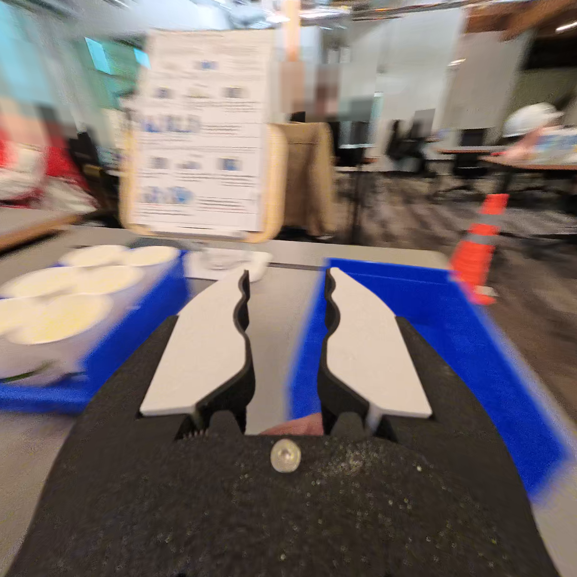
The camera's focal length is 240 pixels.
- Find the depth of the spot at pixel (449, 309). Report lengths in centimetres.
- 38.4 centimetres from the camera.
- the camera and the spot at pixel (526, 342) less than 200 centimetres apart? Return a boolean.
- True
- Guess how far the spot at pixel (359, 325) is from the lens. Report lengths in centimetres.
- About 8.8 centimetres from the camera.
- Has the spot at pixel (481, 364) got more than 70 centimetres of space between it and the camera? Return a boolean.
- False
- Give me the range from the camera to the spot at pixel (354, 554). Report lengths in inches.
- I'd estimate 1.5 inches.
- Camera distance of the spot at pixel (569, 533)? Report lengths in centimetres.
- Approximately 21.2 centimetres.
